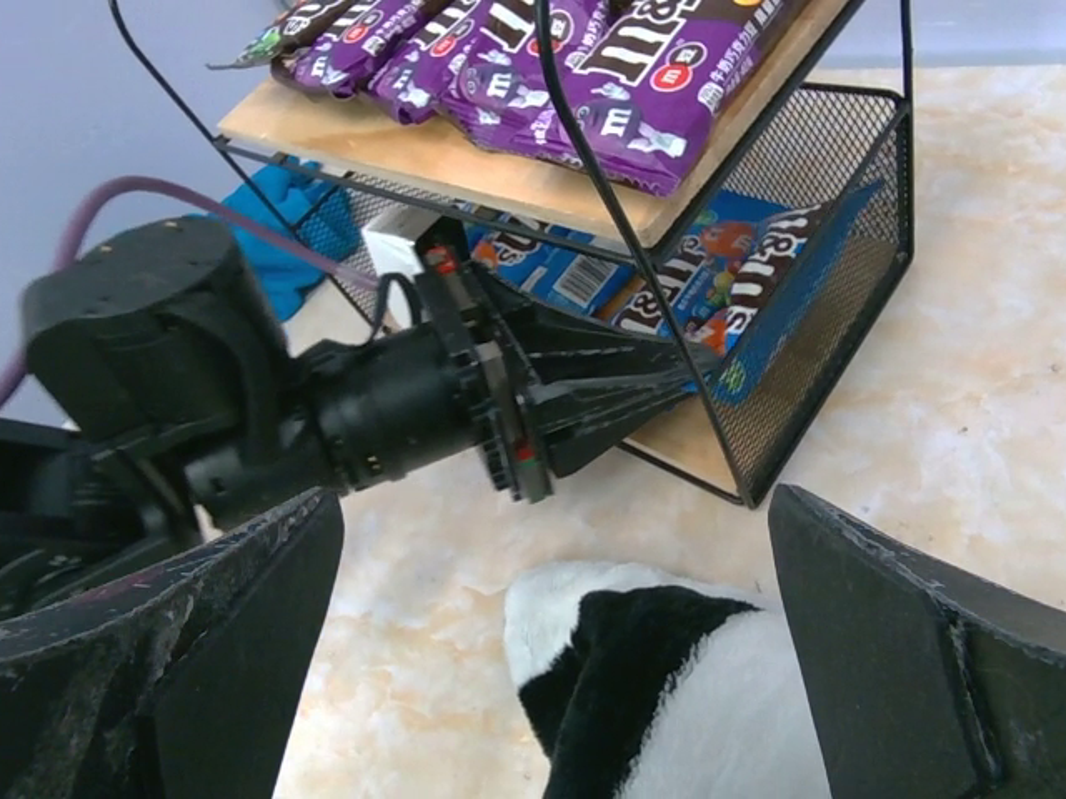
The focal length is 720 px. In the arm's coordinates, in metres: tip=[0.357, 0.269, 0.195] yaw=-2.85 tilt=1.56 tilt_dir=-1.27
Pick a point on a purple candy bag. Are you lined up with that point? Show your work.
Purple candy bag: at (650, 87)
Where the gripper would land if lowered vertically: (652, 625)
Error right in the picture ≈ 0.033 m
Error up in the picture ≈ 0.125 m
Picture right, in the arm's axes = (cos(yaw), sin(yaw)) = (cos(-2.85), sin(-2.85)) = (-0.958, -0.287)
Picture up, in the arm's axes = (-sin(yaw), cos(yaw)) = (0.287, -0.958)
Move = error right × picture right + error up × picture up = 0.033 × (-0.958, -0.287) + 0.125 × (0.287, -0.958) = (0.004, -0.129) m
Target = tip + move = (0.357, 0.269) + (0.004, -0.129) = (0.361, 0.140) m
Length of the move = √(0.004² + (-0.129)²) = 0.129 m
Lined up (within 0.02 m)? 0.129 ≥ 0.02, so no
